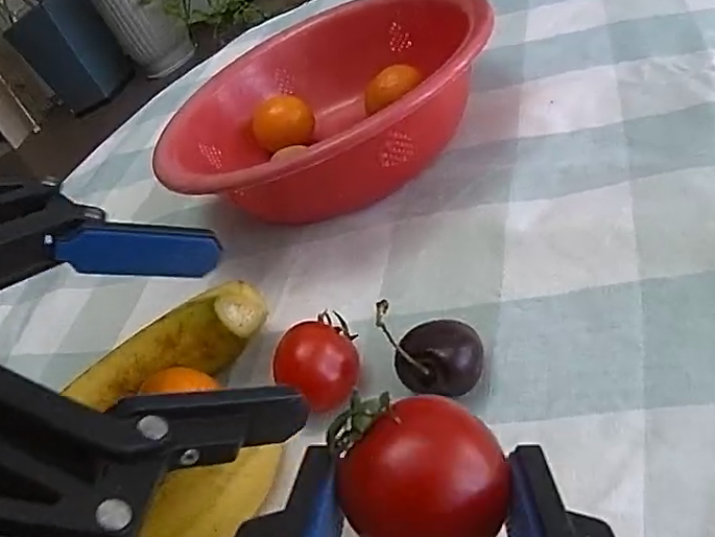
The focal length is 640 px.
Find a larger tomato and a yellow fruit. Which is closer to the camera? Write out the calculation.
Larger tomato: at (421, 474), depth: about 10.4 cm
Yellow fruit: at (200, 333), depth: about 24.5 cm
Compare the depths: 10.4 < 24.5
Closer: larger tomato
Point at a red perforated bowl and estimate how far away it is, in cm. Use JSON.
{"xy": [323, 60], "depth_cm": 38.5}
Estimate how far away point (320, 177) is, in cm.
26.4
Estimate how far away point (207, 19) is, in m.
2.039
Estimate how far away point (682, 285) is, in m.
0.209
